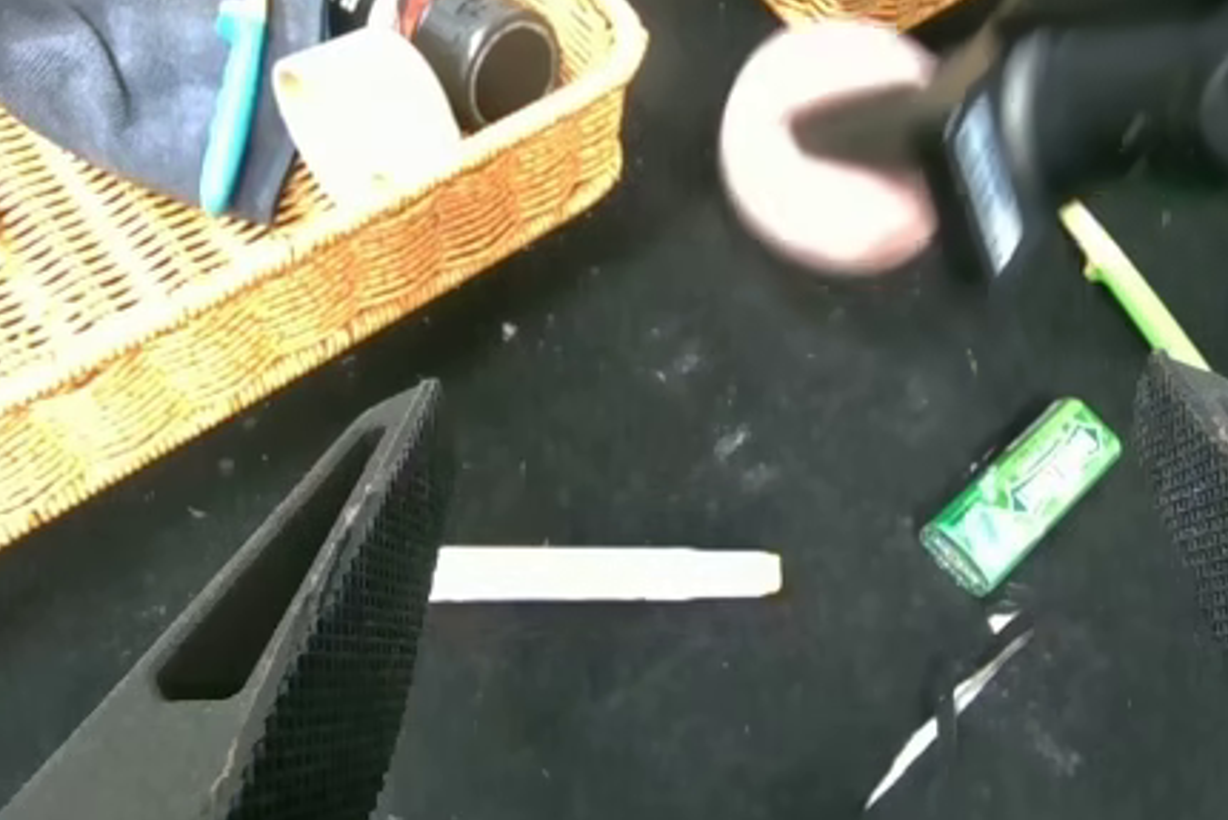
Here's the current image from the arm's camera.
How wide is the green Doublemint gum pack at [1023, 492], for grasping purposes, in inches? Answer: About 1.2 in
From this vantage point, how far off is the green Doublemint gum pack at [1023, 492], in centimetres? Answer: About 32.7 cm
